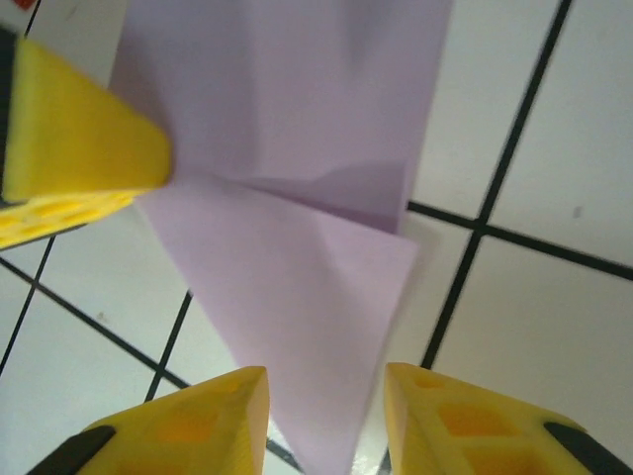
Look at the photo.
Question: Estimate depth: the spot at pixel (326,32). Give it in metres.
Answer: 0.158

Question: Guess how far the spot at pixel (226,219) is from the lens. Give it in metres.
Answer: 0.165

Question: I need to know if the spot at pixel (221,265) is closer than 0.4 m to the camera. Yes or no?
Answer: Yes

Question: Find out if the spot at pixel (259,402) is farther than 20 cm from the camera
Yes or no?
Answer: No

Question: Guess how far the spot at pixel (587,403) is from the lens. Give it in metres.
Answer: 0.110

